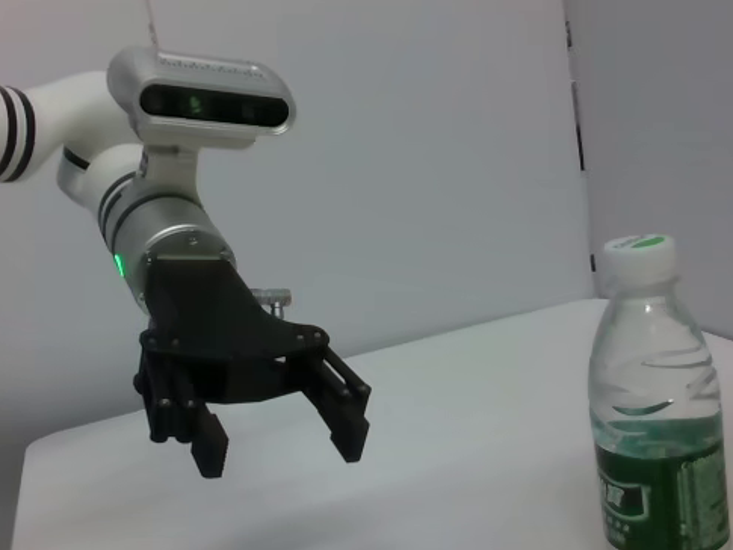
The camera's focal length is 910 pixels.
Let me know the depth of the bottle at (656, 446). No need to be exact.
~17 inches.
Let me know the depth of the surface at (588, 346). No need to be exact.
~34 inches.
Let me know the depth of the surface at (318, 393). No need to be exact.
~18 inches.
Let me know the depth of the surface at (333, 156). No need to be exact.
~36 inches.
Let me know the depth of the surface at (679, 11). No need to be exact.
~31 inches.
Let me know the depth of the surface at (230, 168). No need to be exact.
~35 inches.
